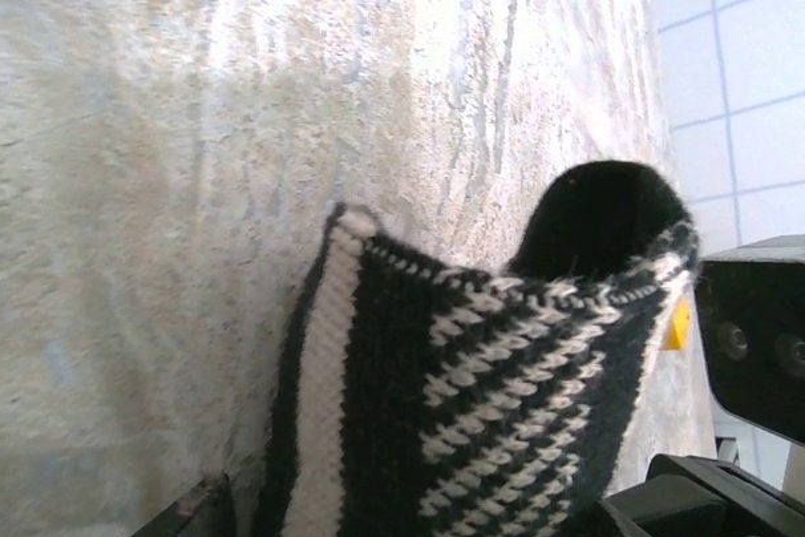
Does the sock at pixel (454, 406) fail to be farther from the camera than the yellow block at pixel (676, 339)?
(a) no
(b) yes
(b)
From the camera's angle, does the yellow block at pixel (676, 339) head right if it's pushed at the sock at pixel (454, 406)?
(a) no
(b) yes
(a)
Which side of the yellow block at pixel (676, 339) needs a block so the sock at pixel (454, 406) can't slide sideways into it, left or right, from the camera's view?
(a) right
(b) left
(b)
